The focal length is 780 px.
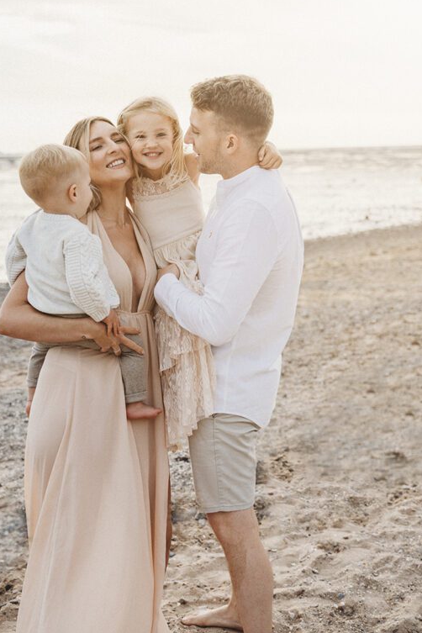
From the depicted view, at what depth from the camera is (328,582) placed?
12.5ft

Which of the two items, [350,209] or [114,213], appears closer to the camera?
[114,213]

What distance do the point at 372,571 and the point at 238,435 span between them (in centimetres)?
150

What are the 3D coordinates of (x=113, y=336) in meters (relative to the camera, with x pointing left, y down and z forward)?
(0.34, 0.07, 2.71)

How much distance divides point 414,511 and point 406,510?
43 millimetres

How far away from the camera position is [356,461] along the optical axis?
5.26m

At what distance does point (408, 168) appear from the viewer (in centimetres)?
4773

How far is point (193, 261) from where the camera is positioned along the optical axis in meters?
2.97

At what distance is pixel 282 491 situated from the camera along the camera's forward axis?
4823mm

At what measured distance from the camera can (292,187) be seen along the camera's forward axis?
32.8 m

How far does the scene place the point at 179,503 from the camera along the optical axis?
15.7 ft

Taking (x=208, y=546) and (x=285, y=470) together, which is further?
(x=285, y=470)

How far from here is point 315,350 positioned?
7744mm

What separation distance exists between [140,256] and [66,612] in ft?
4.22

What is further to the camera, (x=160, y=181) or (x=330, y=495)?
(x=330, y=495)

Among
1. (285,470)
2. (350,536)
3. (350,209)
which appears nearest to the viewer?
(350,536)

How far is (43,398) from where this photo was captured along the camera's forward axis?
277cm

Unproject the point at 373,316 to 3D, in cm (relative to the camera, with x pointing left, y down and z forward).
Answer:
(-189, 0, 903)

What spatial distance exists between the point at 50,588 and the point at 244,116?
176 centimetres

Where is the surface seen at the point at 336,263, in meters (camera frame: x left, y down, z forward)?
(-2.10, -0.89, 12.94)

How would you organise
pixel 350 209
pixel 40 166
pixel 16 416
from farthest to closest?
pixel 350 209, pixel 16 416, pixel 40 166

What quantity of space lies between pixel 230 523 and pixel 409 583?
4.51 feet

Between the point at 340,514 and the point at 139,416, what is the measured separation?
215cm
